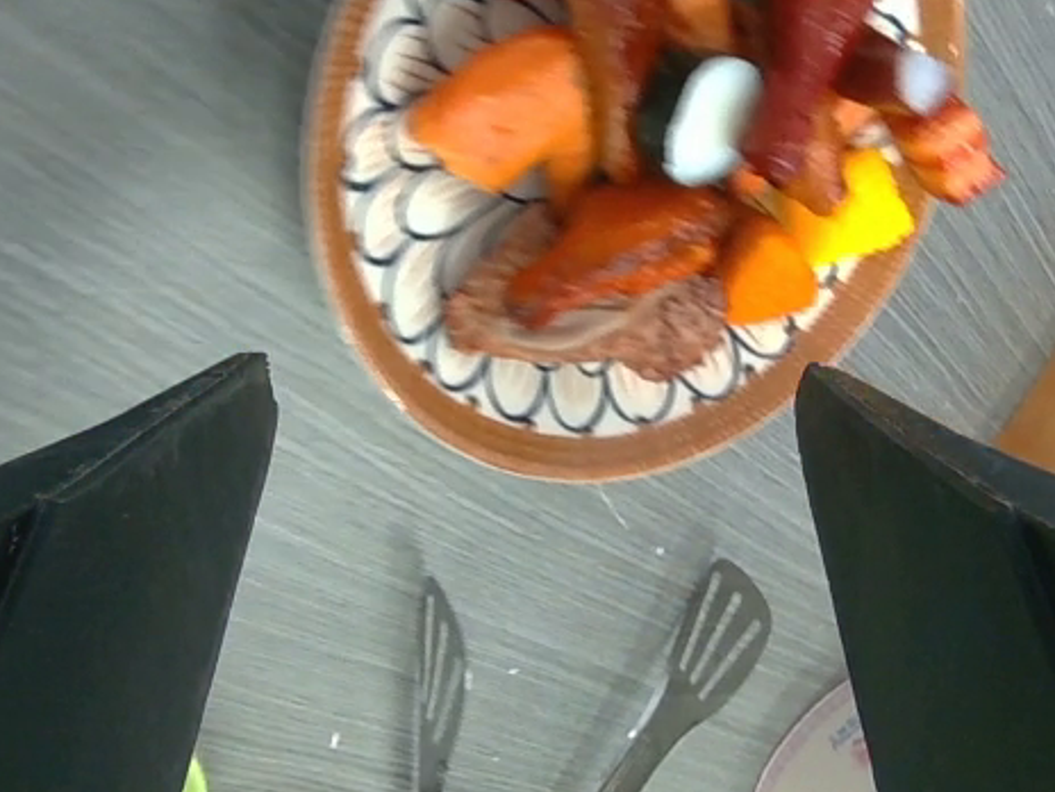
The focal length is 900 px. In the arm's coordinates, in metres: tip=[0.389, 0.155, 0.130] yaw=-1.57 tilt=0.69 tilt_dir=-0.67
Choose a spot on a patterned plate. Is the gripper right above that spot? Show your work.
Patterned plate: pixel (401, 231)
Spot straight below the gripper: (375, 229)
Error right in the image: about 0.008 m
Error up in the image: about -0.003 m
Image right, in the arm's axes = (cos(yaw), sin(yaw)) = (cos(-1.57), sin(-1.57)) = (0.001, -1.000)
Image up, in the arm's axes = (-sin(yaw), cos(yaw)) = (1.000, 0.001)
Move = error right * image right + error up * image up = 0.008 * (0.001, -1.000) + (-0.003) * (1.000, 0.001) = (-0.003, -0.008) m
Target = tip + move = (0.389, 0.155) + (-0.003, -0.008) = (0.386, 0.147) m
Distance to move = sqrt((-0.003)^2 + (-0.008)^2) = 0.009 m
Lined up (within 0.02 m)? 0.009 < 0.02, so yes
